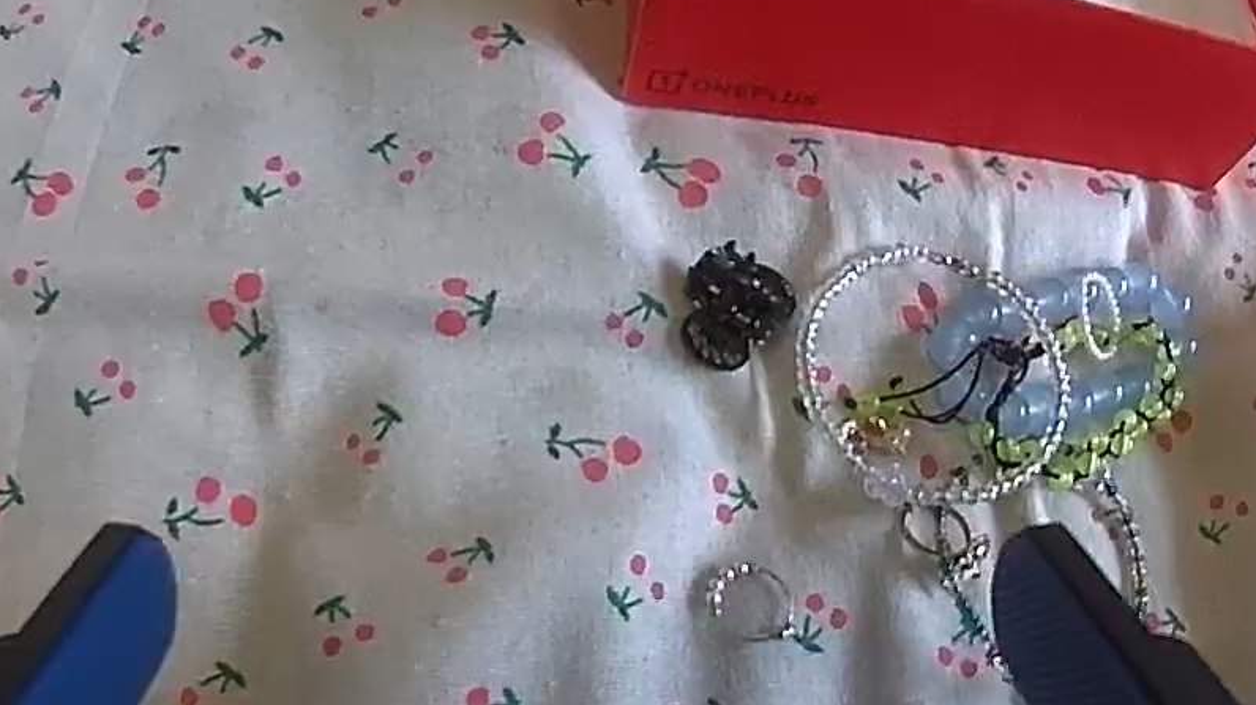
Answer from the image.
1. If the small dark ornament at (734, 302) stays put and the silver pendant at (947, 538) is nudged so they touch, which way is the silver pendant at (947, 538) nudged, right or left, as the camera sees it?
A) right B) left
B
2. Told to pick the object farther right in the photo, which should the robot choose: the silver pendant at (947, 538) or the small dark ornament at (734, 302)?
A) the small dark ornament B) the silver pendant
B
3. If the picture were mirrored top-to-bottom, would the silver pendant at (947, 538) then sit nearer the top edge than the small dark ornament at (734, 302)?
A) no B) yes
B
